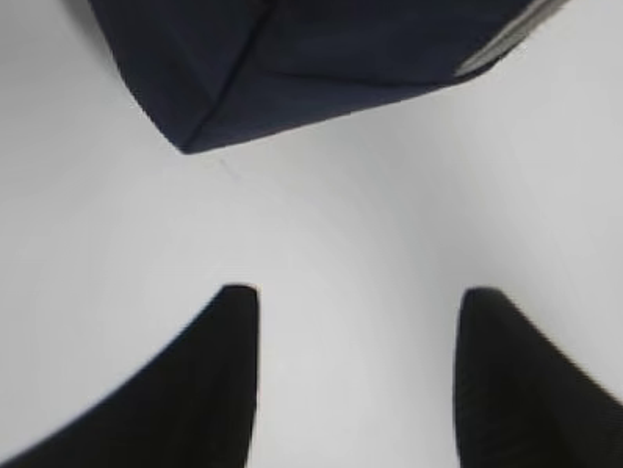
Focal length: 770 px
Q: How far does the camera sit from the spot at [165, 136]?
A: Maybe 0.319 metres.
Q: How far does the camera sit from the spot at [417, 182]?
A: Maybe 0.353 metres.
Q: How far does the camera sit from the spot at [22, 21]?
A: Maybe 0.302 metres.
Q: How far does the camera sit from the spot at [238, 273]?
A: Maybe 0.337 metres.
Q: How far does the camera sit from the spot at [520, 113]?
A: Maybe 0.363 metres.
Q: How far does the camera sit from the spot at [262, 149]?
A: Maybe 0.333 metres.
